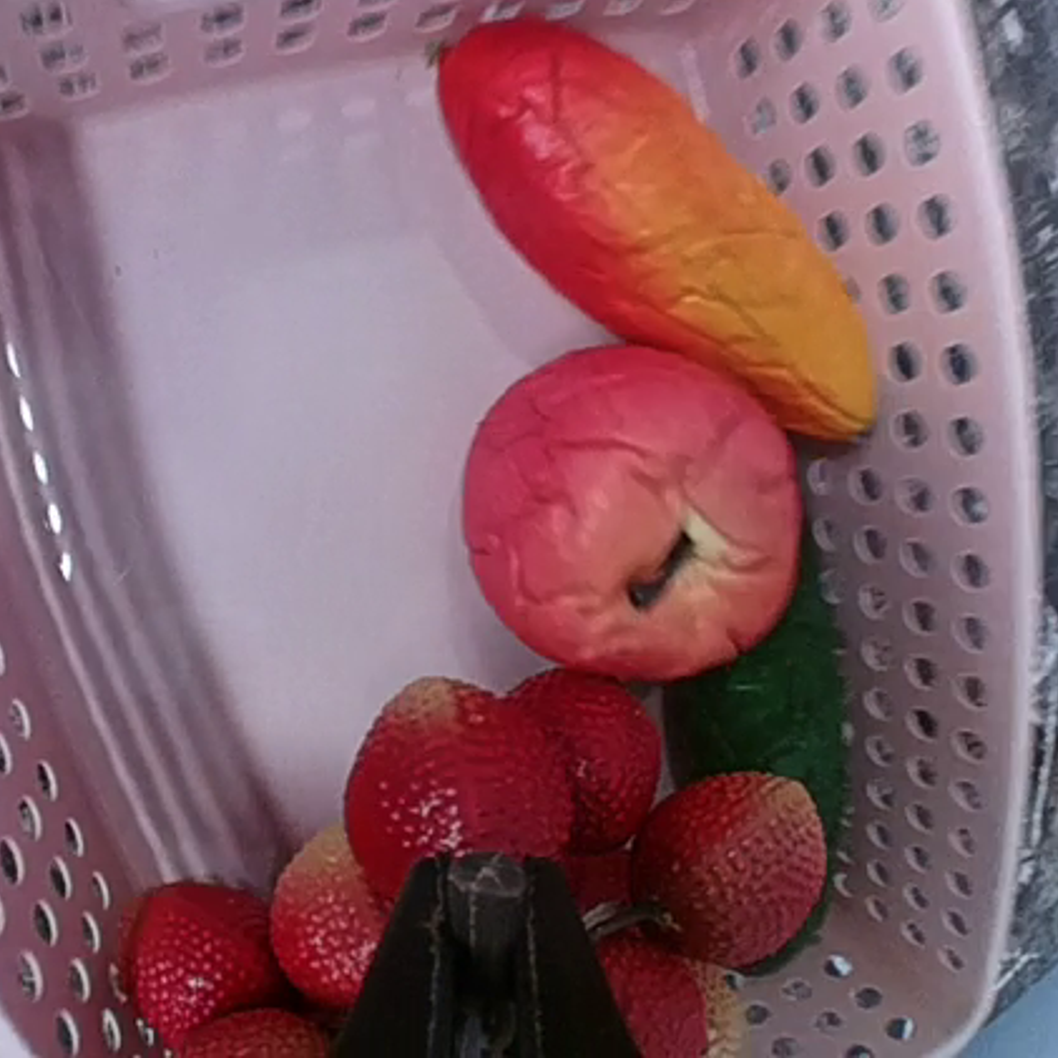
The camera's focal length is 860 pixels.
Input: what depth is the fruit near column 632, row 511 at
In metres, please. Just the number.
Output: 0.146
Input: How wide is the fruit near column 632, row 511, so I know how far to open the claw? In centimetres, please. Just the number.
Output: 6.4
